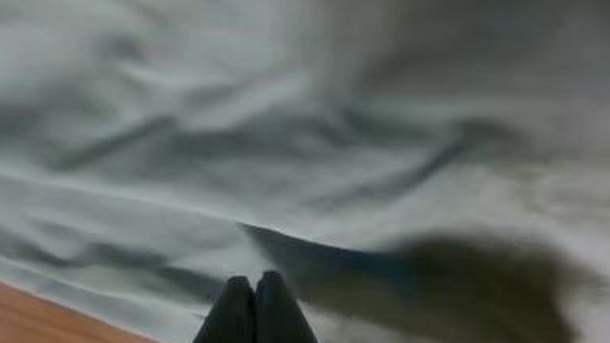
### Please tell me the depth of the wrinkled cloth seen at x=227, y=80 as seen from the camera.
13.6 cm

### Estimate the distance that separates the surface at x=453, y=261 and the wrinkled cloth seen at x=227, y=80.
7.5 cm

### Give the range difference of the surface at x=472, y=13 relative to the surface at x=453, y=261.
-3.2 cm

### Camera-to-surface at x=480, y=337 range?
14.9 cm

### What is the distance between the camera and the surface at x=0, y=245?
20.6 cm

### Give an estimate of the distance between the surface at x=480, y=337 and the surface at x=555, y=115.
6.8 cm

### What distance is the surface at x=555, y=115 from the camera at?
11.1 cm

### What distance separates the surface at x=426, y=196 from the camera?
13.1 cm

